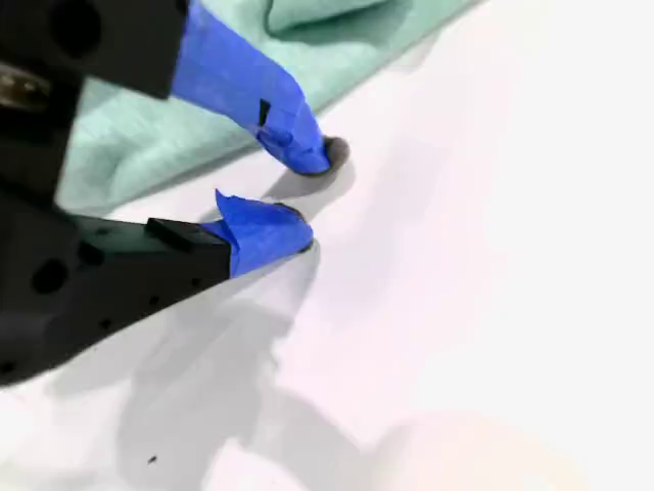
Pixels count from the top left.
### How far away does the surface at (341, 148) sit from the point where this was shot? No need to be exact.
Roughly 0.14 m.

